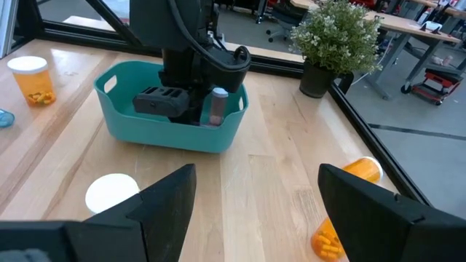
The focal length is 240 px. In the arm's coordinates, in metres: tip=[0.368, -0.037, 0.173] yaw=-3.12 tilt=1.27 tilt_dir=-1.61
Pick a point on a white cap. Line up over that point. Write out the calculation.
White cap: at (25, 65)
Spot straight below the gripper: below the image
Gap right in the image ≈ -0.302 m
Gap up in the image ≈ 0.254 m
Image right, in the arm's axes = (cos(yaw), sin(yaw)) = (cos(-3.12), sin(-3.12)) = (-1.000, -0.022)
Image up, in the arm's axes = (-sin(yaw), cos(yaw)) = (0.022, -1.000)
Move = gap right · image right + gap up · image up = -0.302 · (-1.000, -0.022) + 0.254 · (0.022, -1.000) = (0.308, -0.247) m
Goal = tip + move = (0.368, -0.037) + (0.308, -0.247) = (0.676, -0.284) m
Length of the move = √(0.308² + (-0.247)²) = 0.395 m
Already lined up (within 0.02 m)? 0.395 ≥ 0.02, so no
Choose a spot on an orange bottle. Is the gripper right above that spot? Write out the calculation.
Orange bottle: at (365, 167)
Spot straight below the gripper: below the image
Gap right in the image ≈ 0.219 m
Gap up in the image ≈ 0.174 m
Image right, in the arm's axes = (cos(yaw), sin(yaw)) = (cos(-3.12), sin(-3.12)) = (-1.000, -0.022)
Image up, in the arm's axes = (-sin(yaw), cos(yaw)) = (0.022, -1.000)
Move = gap right · image right + gap up · image up = 0.219 · (-1.000, -0.022) + 0.174 · (0.022, -1.000) = (-0.215, -0.179) m
Goal = tip + move = (0.368, -0.037) + (-0.215, -0.179) = (0.153, -0.216) m
Length of the move = √((-0.215)² + (-0.179)²) = 0.280 m
Lined up (within 0.02 m)? 0.280 ≥ 0.02, so no
